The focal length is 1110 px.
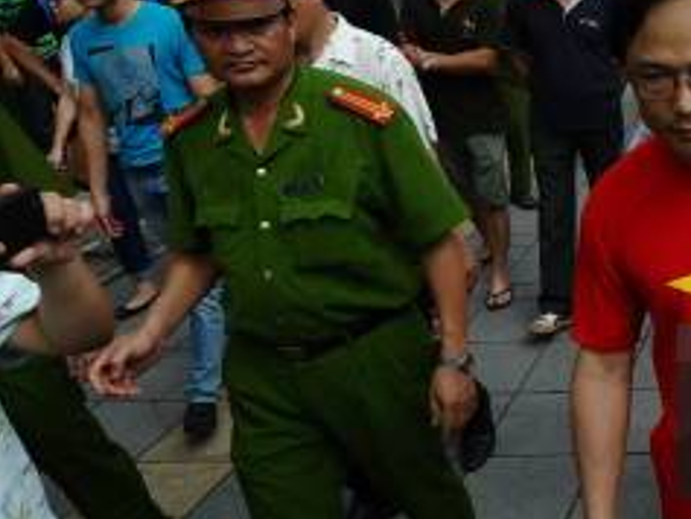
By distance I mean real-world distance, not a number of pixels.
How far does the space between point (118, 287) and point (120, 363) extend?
4249mm

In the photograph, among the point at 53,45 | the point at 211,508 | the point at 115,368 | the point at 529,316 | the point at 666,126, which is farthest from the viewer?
the point at 53,45

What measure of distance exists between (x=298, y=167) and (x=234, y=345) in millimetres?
543

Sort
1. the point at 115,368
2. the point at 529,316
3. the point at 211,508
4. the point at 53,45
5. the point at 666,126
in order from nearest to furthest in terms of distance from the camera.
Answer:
the point at 666,126 → the point at 115,368 → the point at 211,508 → the point at 529,316 → the point at 53,45

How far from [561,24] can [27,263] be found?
3.59 metres

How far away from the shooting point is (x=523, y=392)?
4.81m

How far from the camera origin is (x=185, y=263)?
3082mm

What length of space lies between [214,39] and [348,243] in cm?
62

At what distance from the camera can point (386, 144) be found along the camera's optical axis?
286cm

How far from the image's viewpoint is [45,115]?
8.25m

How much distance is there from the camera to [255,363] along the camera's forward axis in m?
2.98

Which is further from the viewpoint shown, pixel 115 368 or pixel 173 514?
pixel 173 514

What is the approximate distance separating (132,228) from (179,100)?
1751mm

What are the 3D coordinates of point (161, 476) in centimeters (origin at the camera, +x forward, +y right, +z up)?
(470, -73, -88)

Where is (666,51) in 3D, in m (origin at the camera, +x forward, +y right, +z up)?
(1.87, 0.56, 0.37)

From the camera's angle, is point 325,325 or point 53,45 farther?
point 53,45

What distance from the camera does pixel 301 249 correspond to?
284 cm

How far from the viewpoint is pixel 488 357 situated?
5250 millimetres

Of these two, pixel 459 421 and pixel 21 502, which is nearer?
pixel 21 502

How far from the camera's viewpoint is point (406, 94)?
416 cm

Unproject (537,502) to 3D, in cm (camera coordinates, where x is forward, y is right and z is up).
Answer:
(393, 69, -87)

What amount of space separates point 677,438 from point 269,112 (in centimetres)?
139

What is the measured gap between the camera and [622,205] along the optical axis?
2062 millimetres
